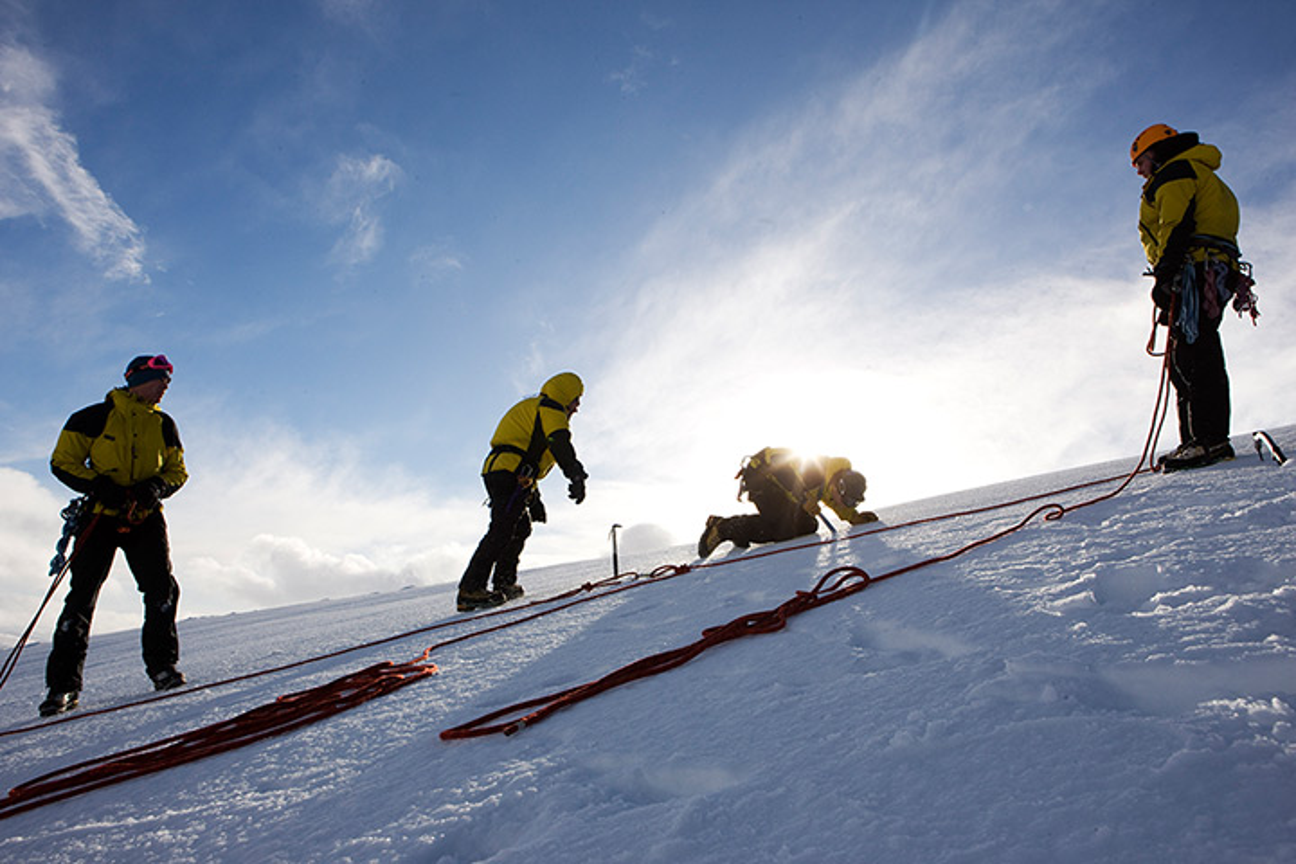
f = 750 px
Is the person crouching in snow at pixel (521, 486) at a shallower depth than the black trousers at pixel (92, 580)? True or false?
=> False
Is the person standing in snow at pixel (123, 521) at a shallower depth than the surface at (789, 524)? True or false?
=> True
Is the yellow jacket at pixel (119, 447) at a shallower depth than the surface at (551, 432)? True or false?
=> True
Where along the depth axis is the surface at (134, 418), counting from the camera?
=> 376.9 centimetres
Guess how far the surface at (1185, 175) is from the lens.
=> 370.6 centimetres
